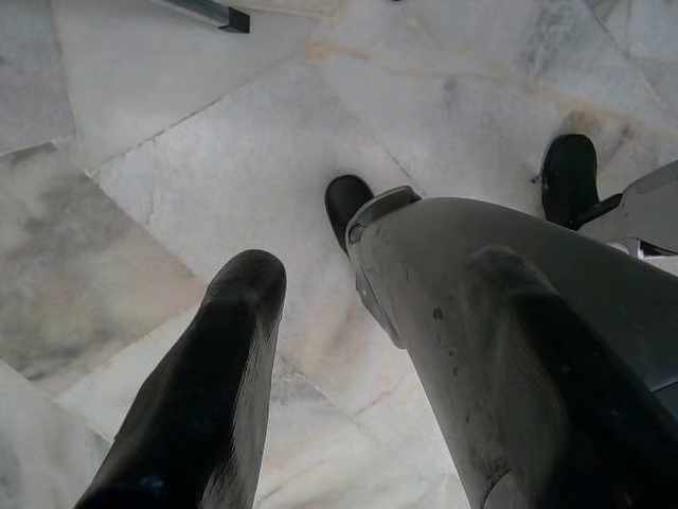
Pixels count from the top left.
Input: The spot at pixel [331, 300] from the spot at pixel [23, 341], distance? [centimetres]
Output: About 43.7cm
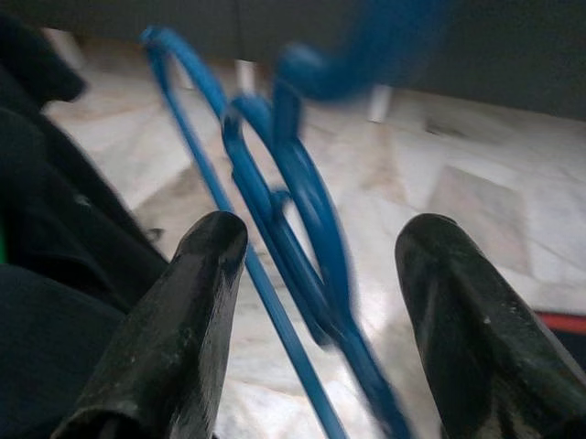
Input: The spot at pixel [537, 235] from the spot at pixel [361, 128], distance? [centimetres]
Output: About 50.6cm
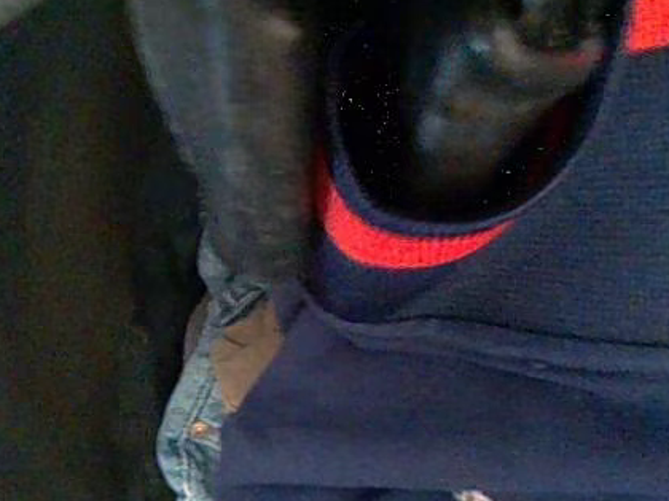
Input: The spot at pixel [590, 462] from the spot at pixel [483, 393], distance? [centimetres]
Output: About 2.2cm
